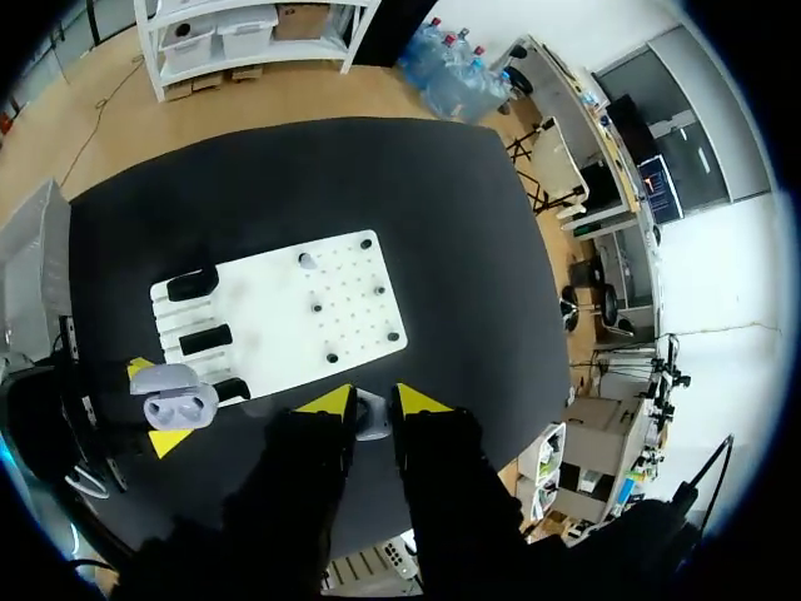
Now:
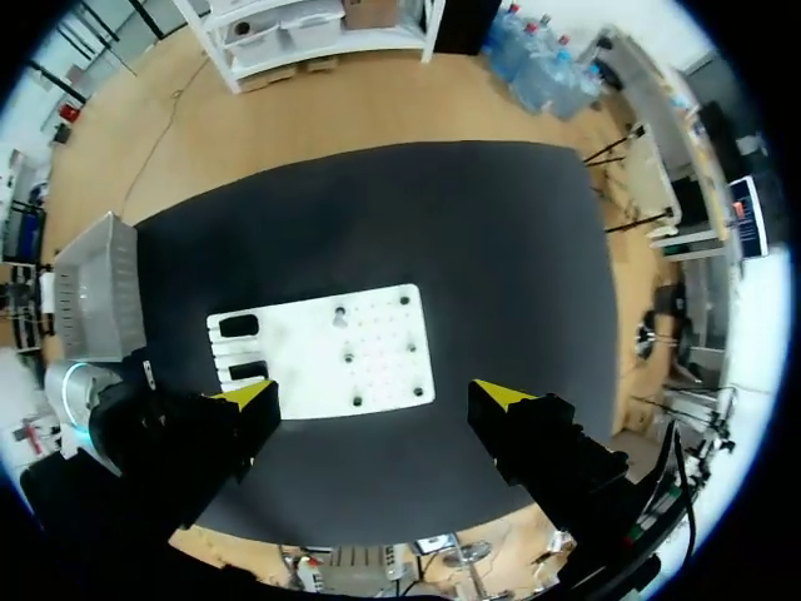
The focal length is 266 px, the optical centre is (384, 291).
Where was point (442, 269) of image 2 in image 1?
[394, 218]
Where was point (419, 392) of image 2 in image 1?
[394, 337]
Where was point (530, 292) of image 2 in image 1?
[472, 238]
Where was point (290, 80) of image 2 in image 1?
[215, 88]
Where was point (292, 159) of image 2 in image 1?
hidden
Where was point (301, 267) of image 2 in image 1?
[257, 220]
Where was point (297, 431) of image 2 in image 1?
[264, 414]
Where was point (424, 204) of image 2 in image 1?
[372, 164]
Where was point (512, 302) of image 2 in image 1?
[459, 246]
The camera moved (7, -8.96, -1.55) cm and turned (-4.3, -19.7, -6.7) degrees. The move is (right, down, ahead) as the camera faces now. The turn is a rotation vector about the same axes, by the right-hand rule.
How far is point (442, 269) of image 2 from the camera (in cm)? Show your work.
Match in image 1: (394, 218)
Lens distortion: small
Without the rotation = (394, 218) rotated by (4.3, 19.7, 6.7) degrees = (503, 196)
Parallax in y = 196 - 269 = -73 px
Pixels from centre = 196 - 291 = -95 px
Depth = (focal length * move down - pixels from centre * move ahead) / parallax = (266 * (-8.96) - (-95) * (-1.55)) / (-73) = (-2383.36 - 147.25) / (-73) = -2530.61 / (-73) = 34.7 cm
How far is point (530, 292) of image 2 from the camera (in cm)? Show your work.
Match in image 1: (472, 238)
Lens distortion: too large to triangulate
Depth by eye ≈ 34.2 cm
